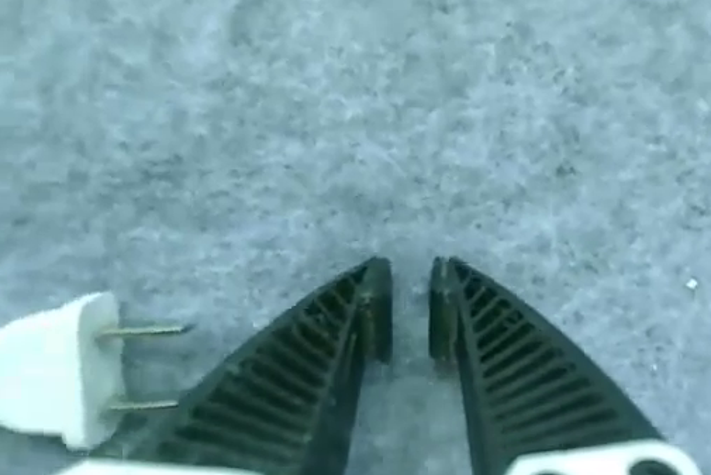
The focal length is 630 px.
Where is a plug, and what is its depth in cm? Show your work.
Position in the image: (38, 384)
Edge pixels: (81, 296), (81, 448)
Size in the image = 448 - 296 = 152 px
Physical size ~ 2.5 cm
Distance from the camera = focal length * physical size / size in the image = 630 * 2.5 / 152 = 10.4 cm
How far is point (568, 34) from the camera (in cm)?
12.2
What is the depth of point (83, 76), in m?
0.11
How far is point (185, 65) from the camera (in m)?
0.11
